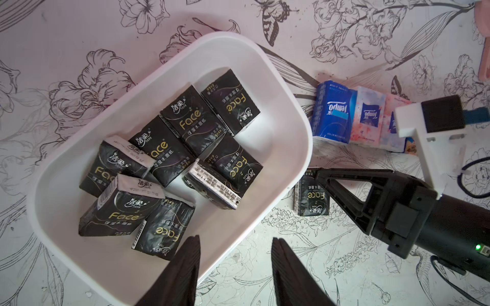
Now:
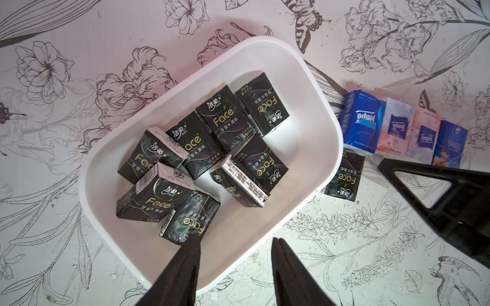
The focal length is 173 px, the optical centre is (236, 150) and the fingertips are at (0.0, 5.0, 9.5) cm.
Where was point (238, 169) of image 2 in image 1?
[207, 173]
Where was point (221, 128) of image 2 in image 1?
[188, 131]
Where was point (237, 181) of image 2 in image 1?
[207, 186]
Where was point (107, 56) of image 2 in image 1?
[58, 61]
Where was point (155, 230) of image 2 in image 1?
[127, 242]
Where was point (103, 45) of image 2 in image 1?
[52, 50]
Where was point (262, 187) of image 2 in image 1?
[235, 188]
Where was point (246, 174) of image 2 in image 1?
[216, 177]
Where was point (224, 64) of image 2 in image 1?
[183, 63]
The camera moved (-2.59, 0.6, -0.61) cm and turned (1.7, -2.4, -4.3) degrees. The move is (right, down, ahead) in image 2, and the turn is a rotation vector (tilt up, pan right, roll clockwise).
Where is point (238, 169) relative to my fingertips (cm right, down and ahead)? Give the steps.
Match in image 1: (207, 173)
Lens distortion: small
Without the rotation = (207, 173) rotated by (-1.7, 2.4, 4.3) degrees = (212, 176)
Shift in x = 212 - 238 = -26 px
Pixels from centre = 212 - 236 = -24 px
Depth = (focal length * move right - pixels from centre * move ahead) / shift = (173 * (-2.59) - (-24) * (-0.61)) / (-26) = (-448.07 - 14.64) / (-26) = -462.71 / (-26) = 17.8 cm
Right of the camera = (x - centre x) * depth / focal length = (238 - 236) * 17.8 / 173 = 0.2 cm
Down from the camera = (y - centre y) * depth / focal length = (169 - 150) * 17.8 / 173 = 2.0 cm
From the fingertips = (right, down, depth) - fingertips = (0.2, 2.0, 17.8) - (0.0, 5.0, 9.5) = (0.2, -3.0, 8.3) cm
Would the fingertips close on that exact spot? no
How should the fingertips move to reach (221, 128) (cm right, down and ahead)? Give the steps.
Match in image 1: (188, 131)
Lens distortion: small
Without the rotation = (188, 131) rotated by (-1.7, 2.4, 4.3) degrees = (197, 133)
Shift in x = 197 - 221 = -24 px
Pixels from centre = 197 - 236 = -39 px
Depth = (focal length * move right - pixels from centre * move ahead) / shift = (173 * (-2.59) - (-39) * (-0.61)) / (-24) = (-448.07 - 23.79) / (-24) = -471.86 / (-24) = 19.7 cm
Right of the camera ≈ -1.7 cm
Down from the camera ≈ -2.3 cm
From the fingertips = (right, down, depth) - fingertips = (-1.7, -2.3, 19.7) - (0.0, 5.0, 9.5) = (-1.7, -7.3, 10.2) cm
Would the fingertips close on that exact spot? no
